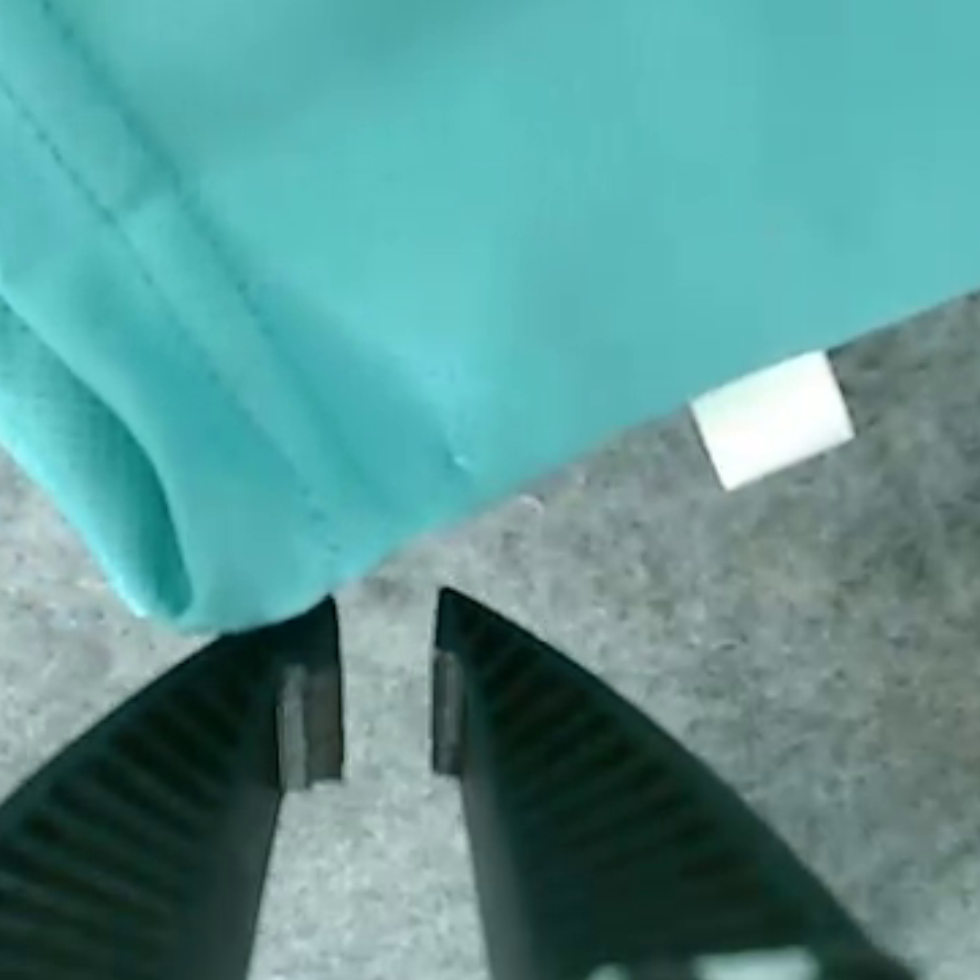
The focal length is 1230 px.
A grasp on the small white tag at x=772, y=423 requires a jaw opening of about 15 millimeters.
